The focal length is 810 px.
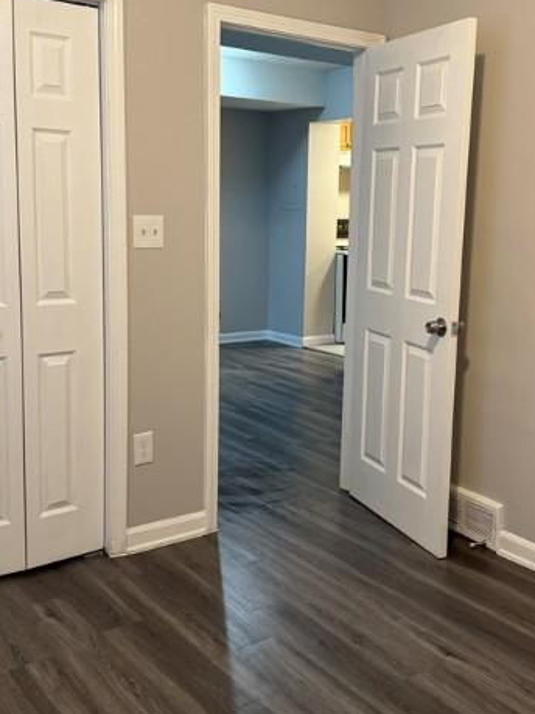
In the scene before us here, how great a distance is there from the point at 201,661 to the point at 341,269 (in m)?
5.66

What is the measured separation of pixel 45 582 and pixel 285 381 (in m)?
3.45

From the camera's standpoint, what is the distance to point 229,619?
271 centimetres

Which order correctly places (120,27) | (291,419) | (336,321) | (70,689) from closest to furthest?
(70,689), (120,27), (291,419), (336,321)

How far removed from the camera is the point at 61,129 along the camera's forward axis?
282 cm

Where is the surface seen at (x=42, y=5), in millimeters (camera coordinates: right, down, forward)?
(-752, -1179, 2711)

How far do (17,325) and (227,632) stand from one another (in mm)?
1258

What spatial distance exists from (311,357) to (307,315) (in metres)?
0.63

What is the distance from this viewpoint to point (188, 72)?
9.86ft

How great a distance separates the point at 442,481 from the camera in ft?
10.2

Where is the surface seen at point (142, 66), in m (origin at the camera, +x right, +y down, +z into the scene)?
(-0.45, -1.05, 2.90)

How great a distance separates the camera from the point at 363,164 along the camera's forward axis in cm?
349

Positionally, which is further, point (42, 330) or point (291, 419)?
point (291, 419)

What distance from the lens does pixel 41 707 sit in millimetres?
2258

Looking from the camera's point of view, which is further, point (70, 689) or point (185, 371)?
point (185, 371)

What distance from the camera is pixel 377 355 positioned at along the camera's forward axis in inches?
137

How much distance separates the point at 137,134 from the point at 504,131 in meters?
1.38

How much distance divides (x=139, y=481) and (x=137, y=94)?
4.77 feet

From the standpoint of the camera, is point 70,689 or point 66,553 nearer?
point 70,689

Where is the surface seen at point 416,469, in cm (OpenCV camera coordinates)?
(60, 45, 325)

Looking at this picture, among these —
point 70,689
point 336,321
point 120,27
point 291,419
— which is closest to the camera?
point 70,689

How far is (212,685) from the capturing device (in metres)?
2.35

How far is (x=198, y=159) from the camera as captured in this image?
309 cm
